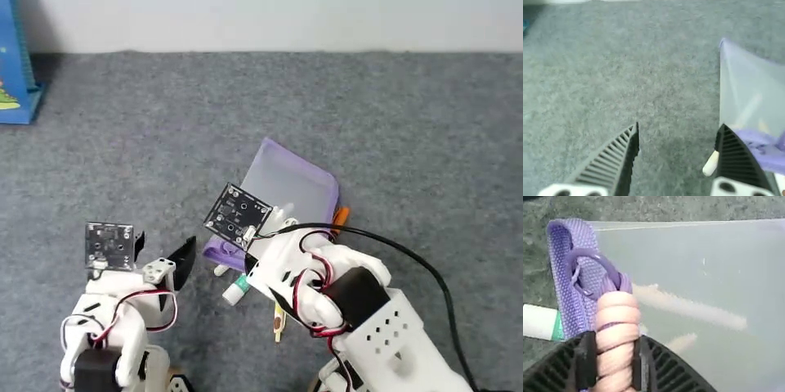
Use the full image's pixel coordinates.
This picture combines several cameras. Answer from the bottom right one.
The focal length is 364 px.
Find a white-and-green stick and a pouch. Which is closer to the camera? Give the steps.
White-and-green stick: pixel (540, 322), depth ~ 22.2 cm
Pouch: pixel (722, 294), depth ~ 26.2 cm
Comparison: 22.2 < 26.2
Closer: white-and-green stick
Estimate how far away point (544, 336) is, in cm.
22.5
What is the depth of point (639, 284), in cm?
24.3
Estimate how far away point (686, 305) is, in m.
0.253
